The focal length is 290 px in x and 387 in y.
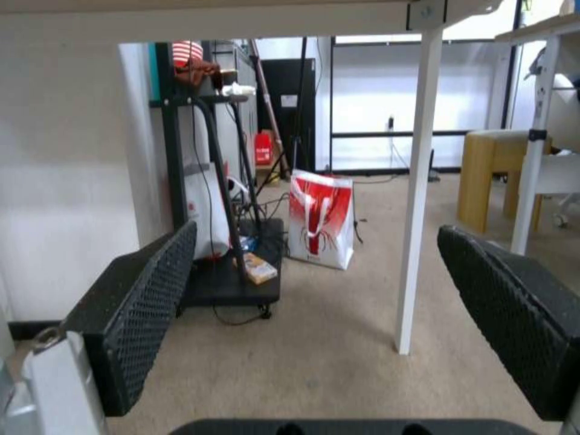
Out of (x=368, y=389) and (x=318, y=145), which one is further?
(x=318, y=145)

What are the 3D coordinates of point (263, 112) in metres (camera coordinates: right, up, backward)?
(-0.276, 0.761, -2.804)

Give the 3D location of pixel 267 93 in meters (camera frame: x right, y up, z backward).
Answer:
(-0.228, 0.872, -2.713)

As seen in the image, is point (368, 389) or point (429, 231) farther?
point (429, 231)

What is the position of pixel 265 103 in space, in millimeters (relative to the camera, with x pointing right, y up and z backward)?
(-249, 816, -2766)

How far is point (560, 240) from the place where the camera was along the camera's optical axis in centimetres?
155.1

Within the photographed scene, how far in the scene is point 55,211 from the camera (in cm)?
87.5

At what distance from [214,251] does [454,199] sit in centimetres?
190.5

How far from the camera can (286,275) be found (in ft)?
4.227

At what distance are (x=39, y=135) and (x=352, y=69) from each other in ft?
8.227

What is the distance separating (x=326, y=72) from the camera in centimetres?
274.5

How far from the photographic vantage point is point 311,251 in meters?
1.361

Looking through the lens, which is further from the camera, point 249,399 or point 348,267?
point 348,267

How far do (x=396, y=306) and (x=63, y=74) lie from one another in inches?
46.41

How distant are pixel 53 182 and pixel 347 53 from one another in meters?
2.498

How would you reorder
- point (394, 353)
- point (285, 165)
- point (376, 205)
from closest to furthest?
1. point (394, 353)
2. point (376, 205)
3. point (285, 165)

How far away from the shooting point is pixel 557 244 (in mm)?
1507

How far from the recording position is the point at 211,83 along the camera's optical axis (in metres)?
0.981

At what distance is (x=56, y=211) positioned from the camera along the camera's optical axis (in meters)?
0.875

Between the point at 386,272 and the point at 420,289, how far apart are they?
0.163 metres

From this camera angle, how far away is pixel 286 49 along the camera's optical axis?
2.678 metres

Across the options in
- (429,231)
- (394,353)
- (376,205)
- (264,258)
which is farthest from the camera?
(376,205)

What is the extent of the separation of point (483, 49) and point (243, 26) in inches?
116.32
